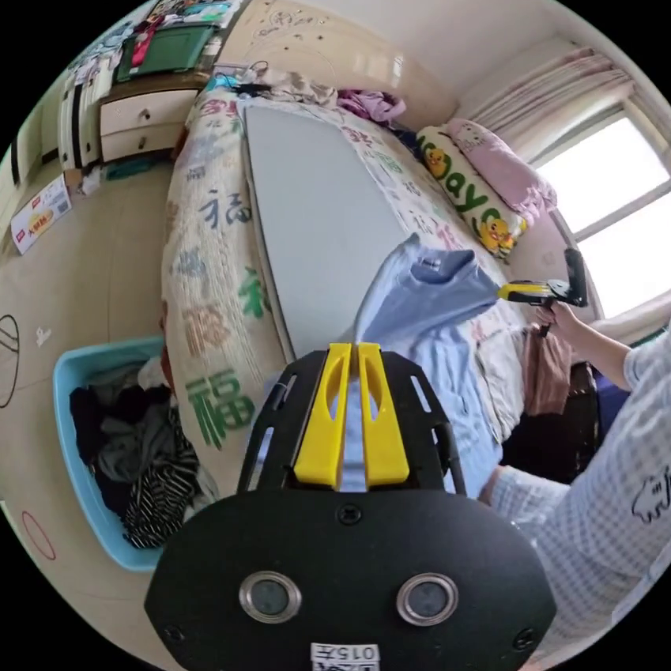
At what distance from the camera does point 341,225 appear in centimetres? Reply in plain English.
52.1 cm, roughly.
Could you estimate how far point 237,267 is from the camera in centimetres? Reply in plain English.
That's 38.2 cm.
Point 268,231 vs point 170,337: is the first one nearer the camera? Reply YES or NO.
NO.
